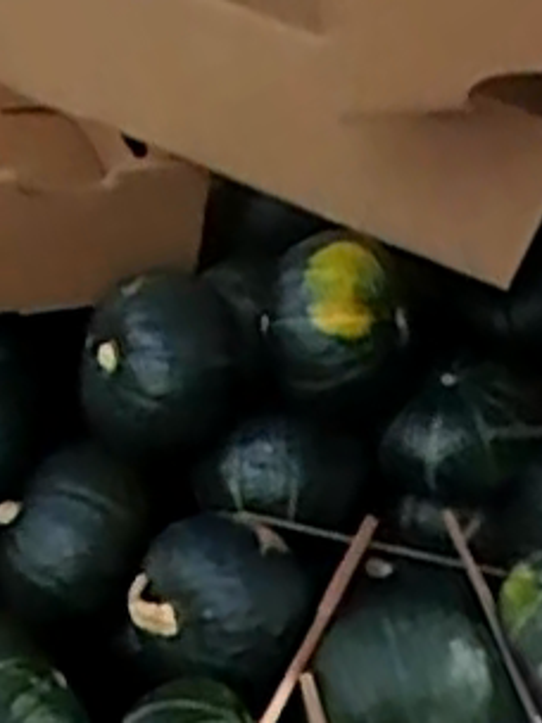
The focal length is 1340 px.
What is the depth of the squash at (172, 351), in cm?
67.2
